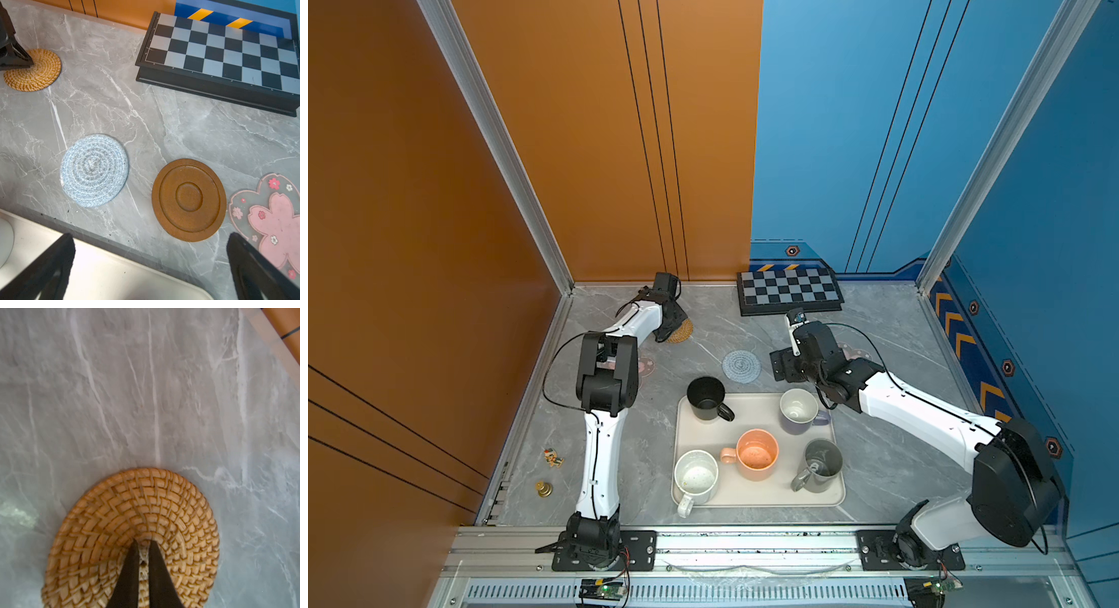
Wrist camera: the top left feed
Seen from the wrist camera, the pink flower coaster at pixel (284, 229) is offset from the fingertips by 20 centimeters right.
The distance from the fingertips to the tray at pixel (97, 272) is 17 centimeters.
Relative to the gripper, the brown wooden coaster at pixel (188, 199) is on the right.
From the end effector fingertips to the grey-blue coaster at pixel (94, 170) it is 19 centimeters.
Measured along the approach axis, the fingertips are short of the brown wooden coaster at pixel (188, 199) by 13 centimeters.
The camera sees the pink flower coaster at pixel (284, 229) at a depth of 24 centimeters.
